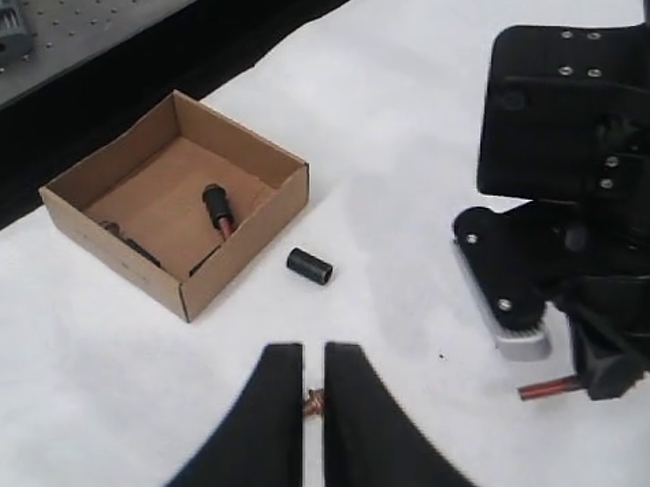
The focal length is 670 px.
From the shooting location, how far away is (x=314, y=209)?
559 millimetres

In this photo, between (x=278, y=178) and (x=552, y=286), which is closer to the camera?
(x=552, y=286)

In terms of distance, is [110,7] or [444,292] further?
[110,7]

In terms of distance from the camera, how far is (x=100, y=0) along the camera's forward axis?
2.086 ft

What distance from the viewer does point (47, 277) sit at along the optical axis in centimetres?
51.3

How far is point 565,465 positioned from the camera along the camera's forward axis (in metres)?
0.442

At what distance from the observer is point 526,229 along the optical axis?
33.4cm

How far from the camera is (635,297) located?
305 mm

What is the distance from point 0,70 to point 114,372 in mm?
291

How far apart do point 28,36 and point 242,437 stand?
58.9 centimetres

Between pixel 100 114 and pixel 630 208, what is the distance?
48.9 cm

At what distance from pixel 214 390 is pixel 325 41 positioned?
0.390 meters

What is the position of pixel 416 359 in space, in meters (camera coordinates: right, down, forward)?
(0.064, 0.081, 0.482)

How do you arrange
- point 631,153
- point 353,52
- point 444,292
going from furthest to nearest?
point 353,52 > point 444,292 > point 631,153

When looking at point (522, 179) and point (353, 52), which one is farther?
point (353, 52)

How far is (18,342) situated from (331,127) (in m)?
0.316

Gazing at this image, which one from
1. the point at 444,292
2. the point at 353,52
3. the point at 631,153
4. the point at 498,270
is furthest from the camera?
the point at 353,52

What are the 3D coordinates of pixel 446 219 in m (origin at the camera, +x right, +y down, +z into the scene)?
(0.100, -0.020, 0.556)

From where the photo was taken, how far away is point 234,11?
0.697m

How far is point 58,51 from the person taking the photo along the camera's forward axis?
1.937 ft

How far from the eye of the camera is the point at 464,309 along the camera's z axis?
0.506 metres

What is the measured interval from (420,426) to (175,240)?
0.232 metres

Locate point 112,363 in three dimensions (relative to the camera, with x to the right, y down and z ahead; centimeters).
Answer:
(-14.8, 8.3, 47.3)
